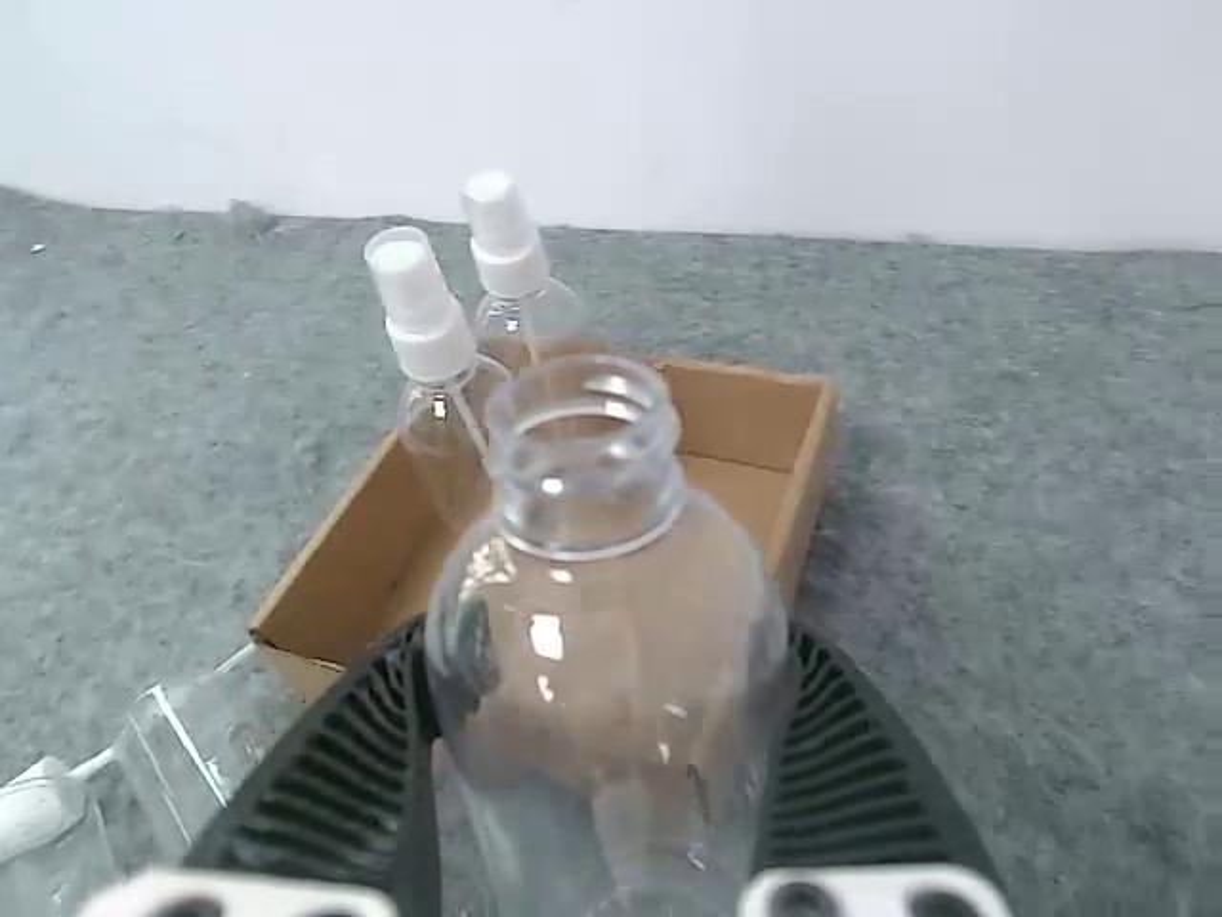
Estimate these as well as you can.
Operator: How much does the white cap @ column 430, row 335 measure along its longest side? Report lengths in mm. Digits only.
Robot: 45
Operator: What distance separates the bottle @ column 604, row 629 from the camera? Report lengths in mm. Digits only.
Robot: 105
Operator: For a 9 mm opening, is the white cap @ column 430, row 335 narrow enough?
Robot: no
